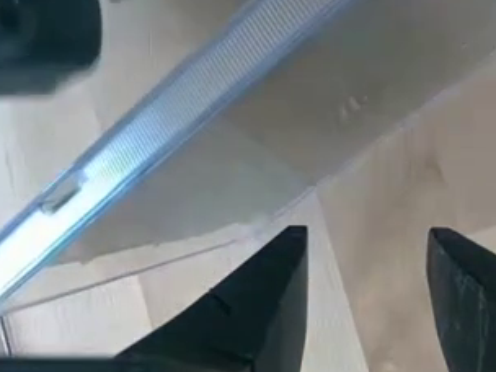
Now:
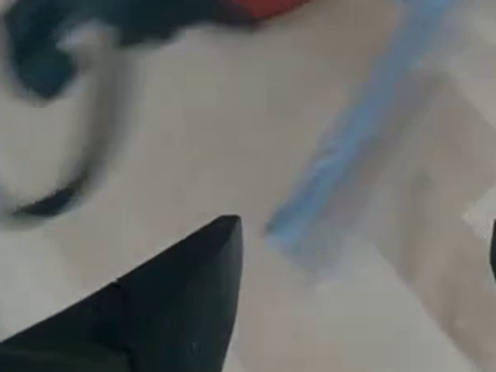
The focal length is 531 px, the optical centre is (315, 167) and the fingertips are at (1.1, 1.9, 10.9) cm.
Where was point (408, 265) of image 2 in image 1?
[357, 276]
